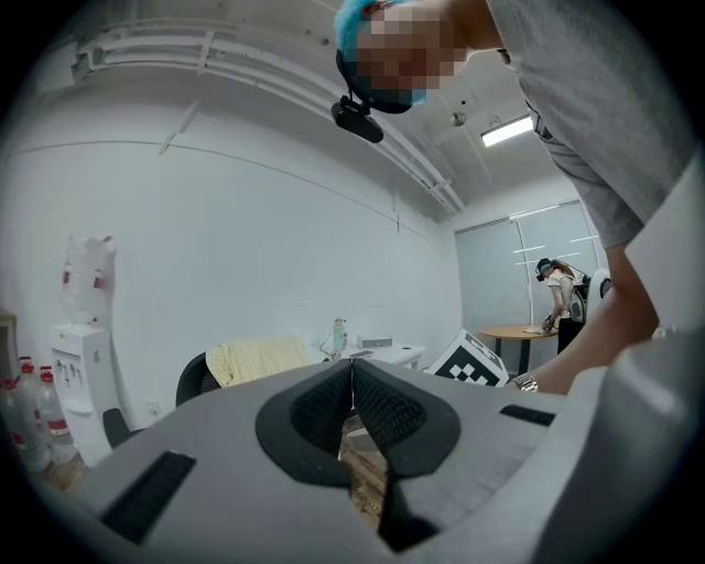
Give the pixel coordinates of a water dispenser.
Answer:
(84, 351)

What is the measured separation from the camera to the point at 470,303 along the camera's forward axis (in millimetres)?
2269

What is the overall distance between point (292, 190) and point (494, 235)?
9.260 feet

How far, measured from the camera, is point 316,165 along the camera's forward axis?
4.660 feet

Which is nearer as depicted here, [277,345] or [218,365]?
[218,365]

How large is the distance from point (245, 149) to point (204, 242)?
859mm

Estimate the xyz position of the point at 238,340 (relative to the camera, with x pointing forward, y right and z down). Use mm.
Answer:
(905, -720, 393)

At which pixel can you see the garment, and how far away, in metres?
(259,358), 0.240 metres

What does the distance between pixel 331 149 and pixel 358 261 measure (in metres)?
1.313

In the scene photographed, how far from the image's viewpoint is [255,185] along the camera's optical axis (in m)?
1.060

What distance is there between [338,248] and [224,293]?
3.138ft

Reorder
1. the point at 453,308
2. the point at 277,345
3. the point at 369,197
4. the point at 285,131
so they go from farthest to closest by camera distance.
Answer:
the point at 453,308 → the point at 369,197 → the point at 285,131 → the point at 277,345

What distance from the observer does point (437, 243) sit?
2711 mm

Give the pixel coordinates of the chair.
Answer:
[193,380]

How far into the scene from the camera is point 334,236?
143.9 centimetres

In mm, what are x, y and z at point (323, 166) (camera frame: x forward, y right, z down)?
(1467, -284, -1128)

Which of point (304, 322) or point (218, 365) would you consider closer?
point (218, 365)

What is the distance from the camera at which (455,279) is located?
97.86 inches

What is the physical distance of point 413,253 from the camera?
85.30 inches

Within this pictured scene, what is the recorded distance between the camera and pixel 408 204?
2.311m
